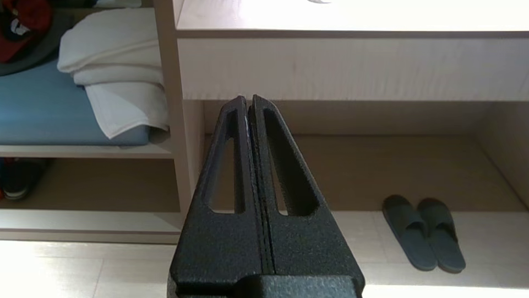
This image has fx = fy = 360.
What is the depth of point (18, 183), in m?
1.200
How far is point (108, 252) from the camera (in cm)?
115.2
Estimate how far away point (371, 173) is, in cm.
136.3
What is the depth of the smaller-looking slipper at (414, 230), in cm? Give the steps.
Real size: about 10.2 cm
Edges: (398, 240), (425, 224)
Size in pixels = sqrt((425 - 398)^2 + (240 - 224)^2) = 31 px
Depth = focal length * real size / size in pixels = 360 * 10.2 / 31 = 118.5 cm
